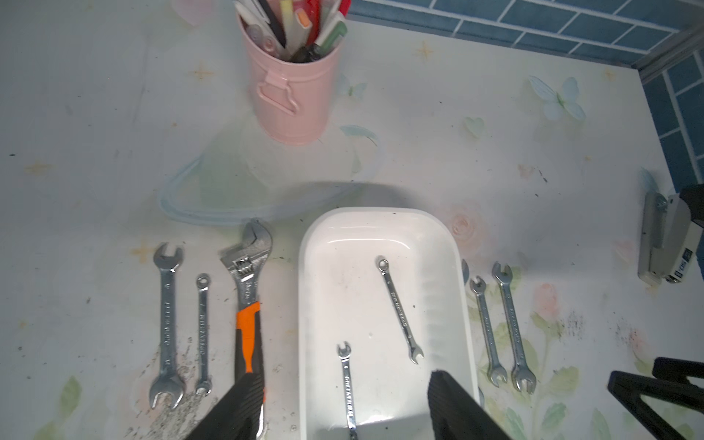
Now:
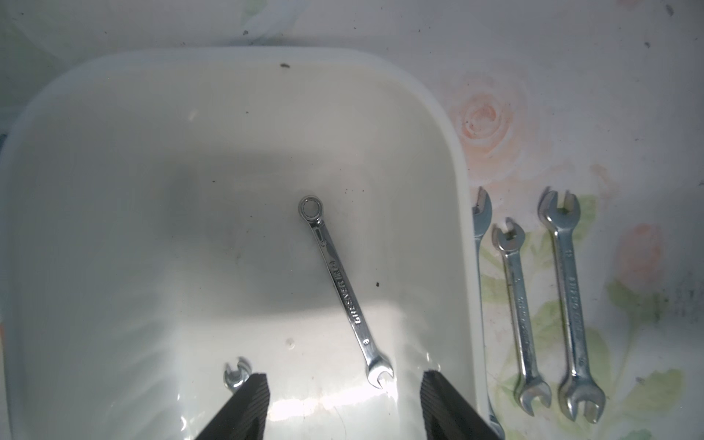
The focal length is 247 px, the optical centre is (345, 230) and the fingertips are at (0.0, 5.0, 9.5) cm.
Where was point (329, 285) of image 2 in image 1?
[391, 305]
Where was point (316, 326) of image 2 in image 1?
[384, 327]
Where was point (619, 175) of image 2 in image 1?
[530, 257]
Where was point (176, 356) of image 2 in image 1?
[315, 338]
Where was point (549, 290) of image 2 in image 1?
[501, 315]
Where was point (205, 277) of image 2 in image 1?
[330, 296]
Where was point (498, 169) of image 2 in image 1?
[471, 251]
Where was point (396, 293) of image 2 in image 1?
[424, 311]
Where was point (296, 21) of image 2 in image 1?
[376, 176]
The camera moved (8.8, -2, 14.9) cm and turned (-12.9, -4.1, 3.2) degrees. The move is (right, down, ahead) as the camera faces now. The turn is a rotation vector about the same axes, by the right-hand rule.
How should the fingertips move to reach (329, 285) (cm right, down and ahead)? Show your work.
Match in image 1: (391, 305)
Lens distortion: small
Without the rotation = (391, 305) rotated by (12.9, 4.1, -3.2) degrees = (410, 245)
Parallax in x = 410 - 329 = 81 px
Pixels from centre = 410 - 345 = 65 px
Depth = (focal length × move right - pixels from centre × move ahead) / parallax = (247 × 8.8 - 65 × 14.9) / 81 = (2173.6 - 968.5) / 81 = 1205.1 / 81 = 14.9 cm
Right of the camera ≈ -1.0 cm
Down from the camera ≈ 3.1 cm
Offset = (right, down, depth) - fingertips = (-1.0, 3.1, 14.9) - (0.0, 5.0, 9.5) = (-1.0, -1.9, 5.4) cm
Is that point where the fingertips would close? no
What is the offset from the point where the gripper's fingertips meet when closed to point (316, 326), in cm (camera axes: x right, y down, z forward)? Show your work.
Match in image 1: (384, 327)
Lens distortion: small
Without the rotation = (384, 327) rotated by (12.9, 4.1, -3.2) degrees = (403, 265)
Parallax in x = 403 - 316 = 87 px
Pixels from centre = 403 - 345 = 58 px
Depth = (focal length × move right - pixels from centre × move ahead) / parallax = (247 × 8.8 - 58 × 14.9) / 87 = (2173.6 - 864.2) / 87 = 1309.4 / 87 = 15.1 cm
Right of the camera ≈ -1.8 cm
Down from the camera ≈ 5.5 cm
Offset = (right, down, depth) - fingertips = (-1.8, 5.5, 15.1) - (0.0, 5.0, 9.5) = (-1.8, 0.5, 5.6) cm
Is that point where the fingertips would close? no
